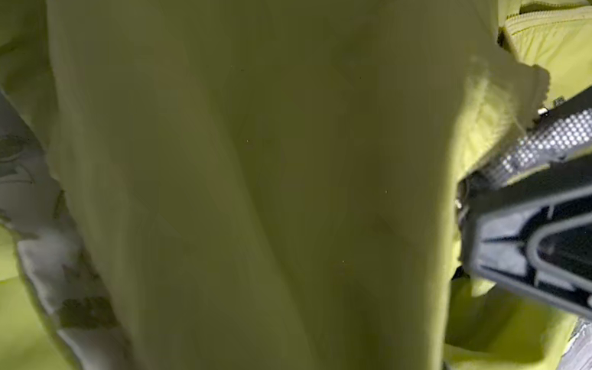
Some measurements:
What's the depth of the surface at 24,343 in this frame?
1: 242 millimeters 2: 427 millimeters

1

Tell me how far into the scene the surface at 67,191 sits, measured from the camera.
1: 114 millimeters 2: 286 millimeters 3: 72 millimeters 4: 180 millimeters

4

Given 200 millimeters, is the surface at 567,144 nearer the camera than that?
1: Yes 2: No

1

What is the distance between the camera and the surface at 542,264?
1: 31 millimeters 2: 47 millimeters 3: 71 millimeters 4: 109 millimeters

4

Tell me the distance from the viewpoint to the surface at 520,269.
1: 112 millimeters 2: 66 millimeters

1

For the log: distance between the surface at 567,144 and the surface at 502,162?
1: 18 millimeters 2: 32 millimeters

1

